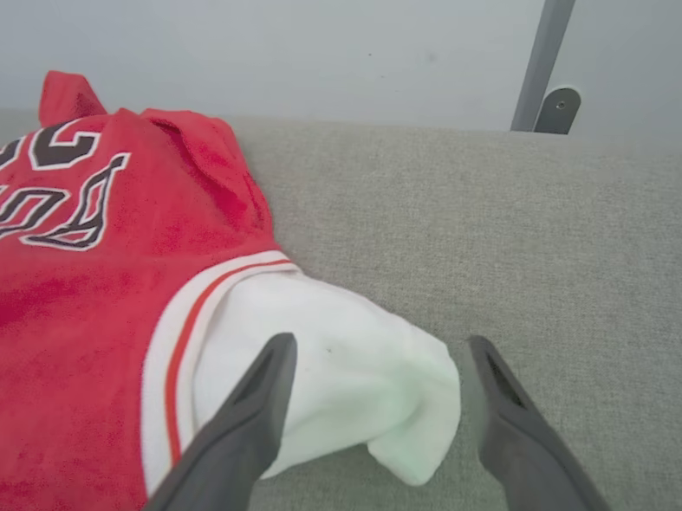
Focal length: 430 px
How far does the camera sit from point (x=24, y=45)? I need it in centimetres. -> Looks like 52.3 cm.
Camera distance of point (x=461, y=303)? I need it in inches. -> Maybe 8.6 in.
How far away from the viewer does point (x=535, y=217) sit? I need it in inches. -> Maybe 10.1 in.
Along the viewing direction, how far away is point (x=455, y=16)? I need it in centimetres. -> 43.1 cm, roughly.
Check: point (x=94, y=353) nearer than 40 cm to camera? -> Yep
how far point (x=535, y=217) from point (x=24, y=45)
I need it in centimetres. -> I get 60.0 cm.
